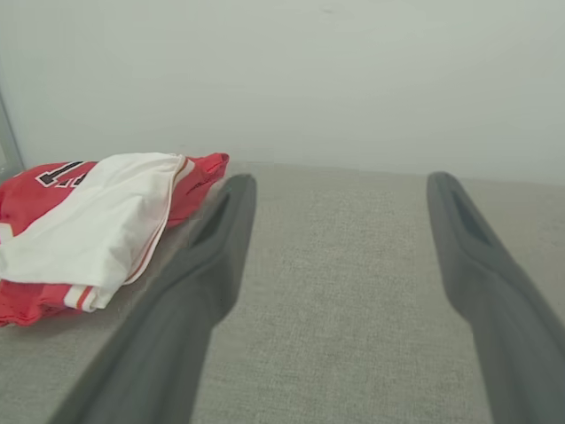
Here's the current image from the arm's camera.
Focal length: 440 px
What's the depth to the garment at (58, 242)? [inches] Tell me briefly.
About 13.2 inches.
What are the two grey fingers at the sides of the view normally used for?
They are used for gripping and picking up objects.
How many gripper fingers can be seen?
There are two gripper fingers.
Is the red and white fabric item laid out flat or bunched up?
It is bunched up in a loose heap.
